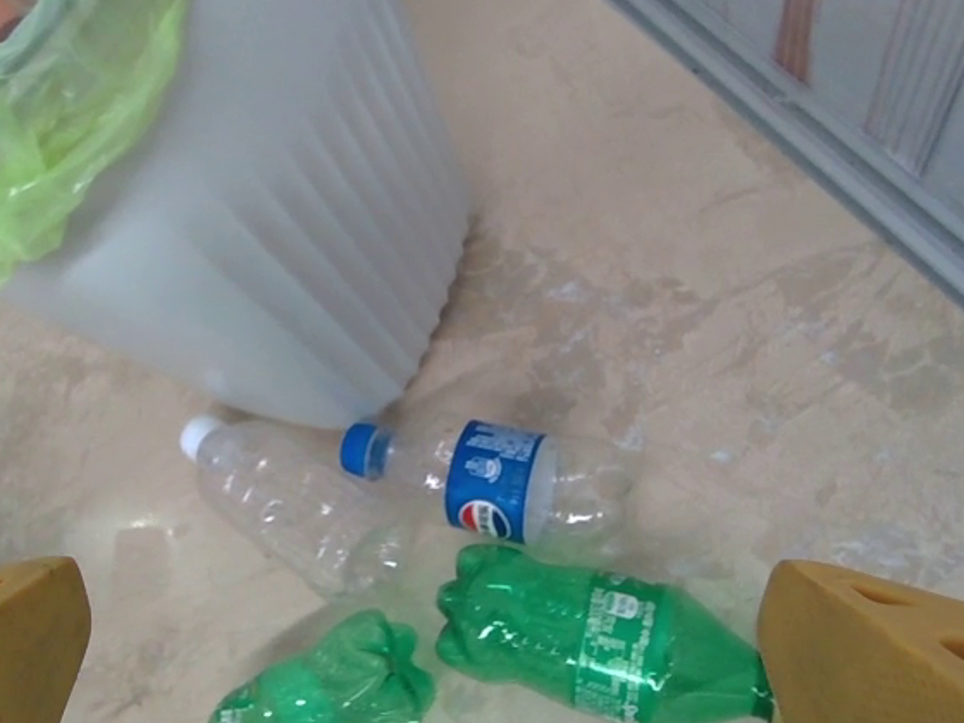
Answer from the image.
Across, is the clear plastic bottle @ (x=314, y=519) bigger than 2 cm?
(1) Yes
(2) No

1

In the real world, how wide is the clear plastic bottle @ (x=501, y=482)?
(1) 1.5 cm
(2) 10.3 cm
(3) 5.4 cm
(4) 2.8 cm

3

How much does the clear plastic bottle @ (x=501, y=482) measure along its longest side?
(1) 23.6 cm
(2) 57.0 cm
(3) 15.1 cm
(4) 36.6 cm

3

